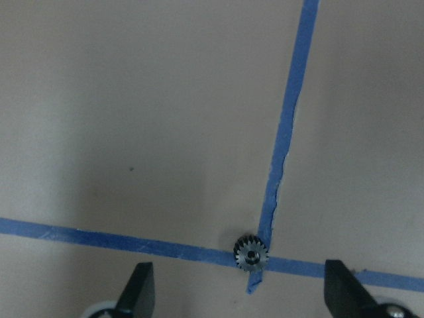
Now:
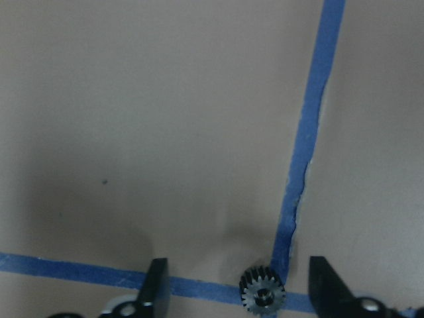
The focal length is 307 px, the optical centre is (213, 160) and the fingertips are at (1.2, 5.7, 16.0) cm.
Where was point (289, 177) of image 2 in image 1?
[271, 166]
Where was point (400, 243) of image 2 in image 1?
[355, 218]
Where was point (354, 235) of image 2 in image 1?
[320, 211]
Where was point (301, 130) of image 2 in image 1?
[280, 131]
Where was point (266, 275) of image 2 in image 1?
[254, 240]
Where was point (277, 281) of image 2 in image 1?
[262, 245]
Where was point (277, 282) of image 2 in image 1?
[262, 246]
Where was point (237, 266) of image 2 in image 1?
[232, 235]
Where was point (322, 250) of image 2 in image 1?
[297, 223]
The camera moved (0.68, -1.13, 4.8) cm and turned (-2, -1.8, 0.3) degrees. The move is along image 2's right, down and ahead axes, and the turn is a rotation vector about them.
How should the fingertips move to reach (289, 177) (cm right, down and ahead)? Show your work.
In image 1: (271, 166)
Lens distortion: small
Without the rotation = (271, 166) rotated by (2, 1.8, -0.3) degrees = (281, 155)
Parallax in y = 155 - 177 = -22 px
Pixels from centre = 155 - 160 = -5 px
Depth = (focal length · move down - pixels from centre · move ahead) / parallax = (307 · (-1.13) - (-5) · 4.8) / (-22) = (-346.91 - (-24)) / (-22) = -322.91 / (-22) = 14.7 cm
Right of the camera = (x - centre x) · depth / focal length = (289 - 213) · 14.7 / 307 = 3.6 cm
Down from the camera = (y - centre y) · depth / focal length = (177 - 160) · 14.7 / 307 = 0.8 cm
From the fingertips = (right, down, depth) - fingertips = (3.6, 0.8, 14.7) - (1.2, 5.7, 16.0) = (2.4, -4.9, -1.3) cm
Between the fingers? no
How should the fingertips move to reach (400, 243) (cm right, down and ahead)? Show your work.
In image 1: (355, 218)
Lens distortion: small
Without the rotation = (355, 218) rotated by (2, 1.8, -0.3) degrees = (366, 207)
Parallax in y = 207 - 243 = -36 px
Pixels from centre = 207 - 160 = 47 px
Depth = (focal length · move down - pixels from centre · move ahead) / parallax = (307 · (-1.13) - 47 · 4.8) / (-36) = (-346.91 - 225.6) / (-36) = -572.51 / (-36) = 15.9 cm
Right of the camera = (x - centre x) · depth / focal length = (400 - 213) · 15.9 / 307 = 9.7 cm
Down from the camera = (y - centre y) · depth / focal length = (243 - 160) · 15.9 / 307 = 4.3 cm
From the fingertips = (right, down, depth) - fingertips = (9.7, 4.3, 15.9) - (1.2, 5.7, 16.0) = (8.5, -1.4, -0.1) cm
Between the fingers? no
